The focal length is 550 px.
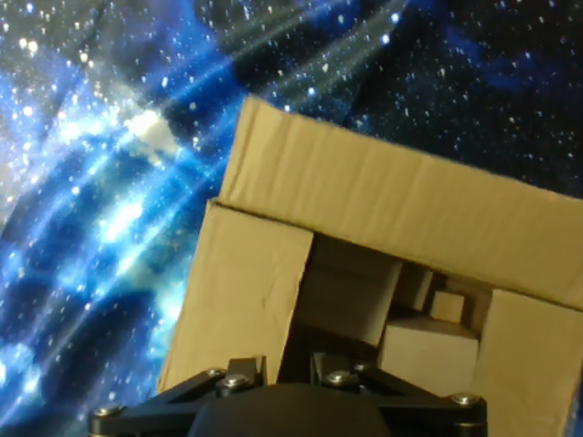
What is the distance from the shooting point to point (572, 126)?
420 millimetres

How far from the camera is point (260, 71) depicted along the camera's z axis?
0.423 m

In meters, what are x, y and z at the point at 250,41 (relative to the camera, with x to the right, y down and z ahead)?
(-0.031, -0.136, 0.422)

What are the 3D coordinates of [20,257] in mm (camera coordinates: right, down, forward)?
(-213, 31, 436)

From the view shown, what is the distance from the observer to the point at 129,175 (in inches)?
16.85

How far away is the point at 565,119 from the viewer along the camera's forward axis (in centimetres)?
42.0

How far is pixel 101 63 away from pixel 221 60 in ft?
0.306

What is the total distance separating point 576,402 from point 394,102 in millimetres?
276

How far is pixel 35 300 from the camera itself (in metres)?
0.436

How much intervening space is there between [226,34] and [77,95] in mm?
125

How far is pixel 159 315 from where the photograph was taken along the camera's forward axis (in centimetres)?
43.6

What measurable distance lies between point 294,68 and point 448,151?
13.5 centimetres

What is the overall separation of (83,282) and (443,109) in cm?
31.1

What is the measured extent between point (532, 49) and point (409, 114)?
105mm

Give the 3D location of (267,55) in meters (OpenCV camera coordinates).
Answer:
(-0.018, -0.126, 0.422)

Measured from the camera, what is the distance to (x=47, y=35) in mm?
428

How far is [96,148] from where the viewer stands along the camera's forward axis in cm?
42.9

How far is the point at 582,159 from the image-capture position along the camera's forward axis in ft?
1.381
